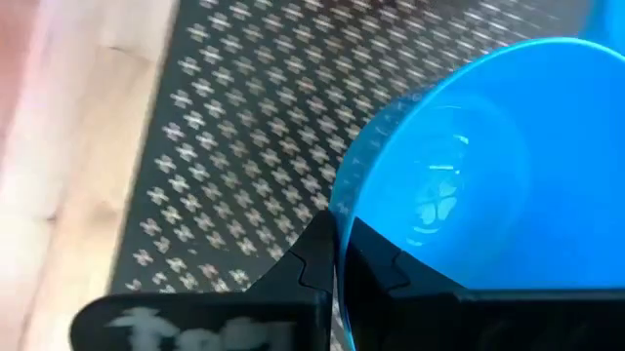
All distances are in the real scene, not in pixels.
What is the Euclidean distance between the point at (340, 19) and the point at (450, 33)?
0.063 m
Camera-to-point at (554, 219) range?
0.137 m
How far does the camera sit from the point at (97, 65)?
0.260 m
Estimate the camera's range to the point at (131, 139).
0.271 m
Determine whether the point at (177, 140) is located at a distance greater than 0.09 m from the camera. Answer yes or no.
yes
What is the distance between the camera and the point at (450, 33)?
0.174 m
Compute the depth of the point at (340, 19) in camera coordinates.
0.161 m
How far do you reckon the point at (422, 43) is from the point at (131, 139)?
0.240 m
